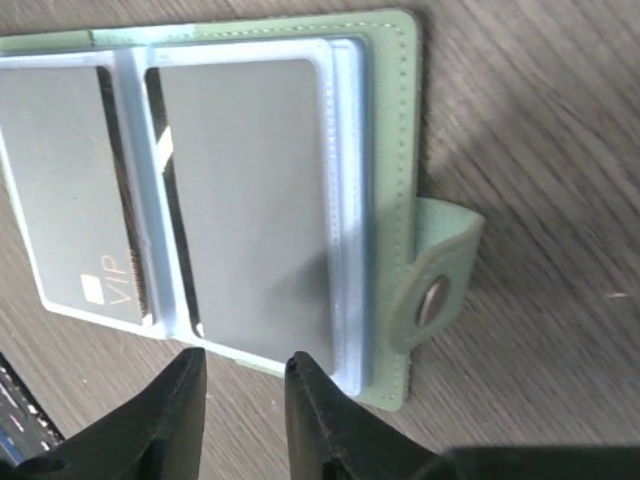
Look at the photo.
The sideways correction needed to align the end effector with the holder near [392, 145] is 3 cm to the right.
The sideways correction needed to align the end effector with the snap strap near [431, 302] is 3 cm to the right.
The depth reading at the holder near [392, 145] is 13 cm.
